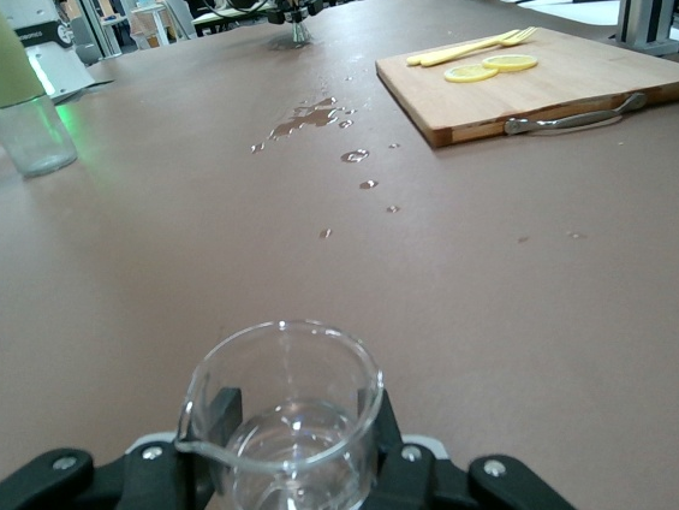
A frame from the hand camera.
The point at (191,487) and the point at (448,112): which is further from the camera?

point at (448,112)

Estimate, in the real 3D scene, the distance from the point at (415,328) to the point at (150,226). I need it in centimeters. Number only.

24.7

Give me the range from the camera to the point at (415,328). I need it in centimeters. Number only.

22.0

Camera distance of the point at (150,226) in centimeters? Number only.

37.1

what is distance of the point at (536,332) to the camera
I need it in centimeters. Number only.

20.5

